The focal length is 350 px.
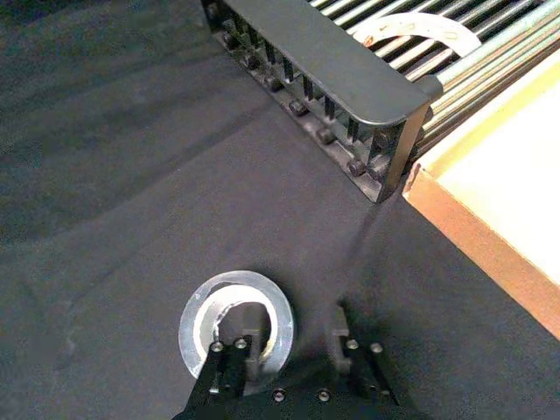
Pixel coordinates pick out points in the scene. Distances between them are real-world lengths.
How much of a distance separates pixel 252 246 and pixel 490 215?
0.473ft

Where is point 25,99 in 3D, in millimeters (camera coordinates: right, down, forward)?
(-228, -103, 303)

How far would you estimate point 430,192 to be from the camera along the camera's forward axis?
190 mm

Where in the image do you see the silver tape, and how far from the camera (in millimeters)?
[234,318], 195 millimeters

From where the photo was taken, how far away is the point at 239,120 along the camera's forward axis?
26.1 centimetres

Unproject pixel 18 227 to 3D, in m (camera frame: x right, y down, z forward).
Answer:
(-0.190, 0.008, 0.246)

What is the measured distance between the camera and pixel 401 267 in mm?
198

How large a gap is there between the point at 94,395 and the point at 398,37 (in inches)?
12.49

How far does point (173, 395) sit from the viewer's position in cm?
18.5

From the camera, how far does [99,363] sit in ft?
0.648

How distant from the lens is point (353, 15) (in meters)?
0.278

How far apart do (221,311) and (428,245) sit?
125mm

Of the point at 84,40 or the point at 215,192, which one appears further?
the point at 84,40

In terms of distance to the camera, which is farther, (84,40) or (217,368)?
(84,40)

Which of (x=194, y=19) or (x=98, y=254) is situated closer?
(x=98, y=254)

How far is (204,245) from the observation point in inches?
8.67

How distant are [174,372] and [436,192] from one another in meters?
0.174

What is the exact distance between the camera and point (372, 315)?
189 millimetres
